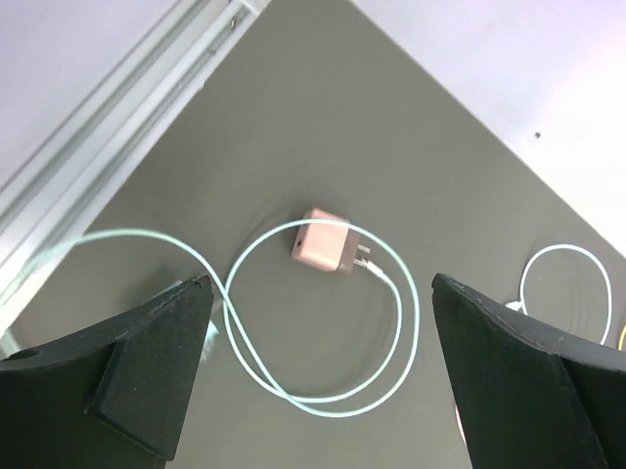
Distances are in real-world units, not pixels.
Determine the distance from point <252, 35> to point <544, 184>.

36.3 cm

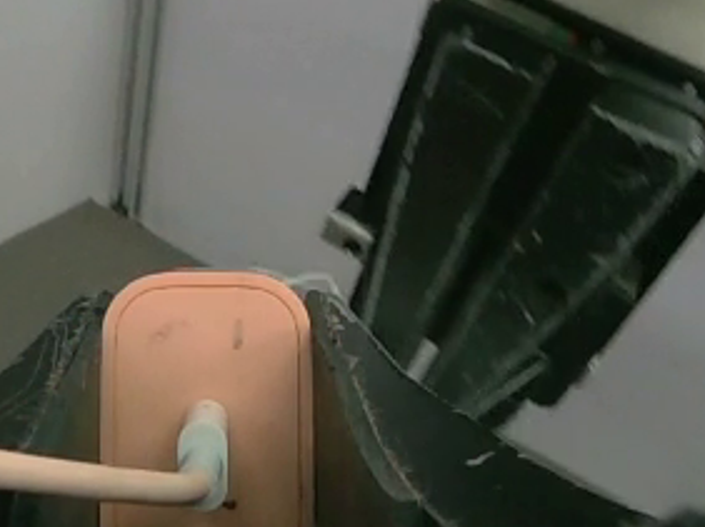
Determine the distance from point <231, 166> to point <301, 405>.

91.1 cm

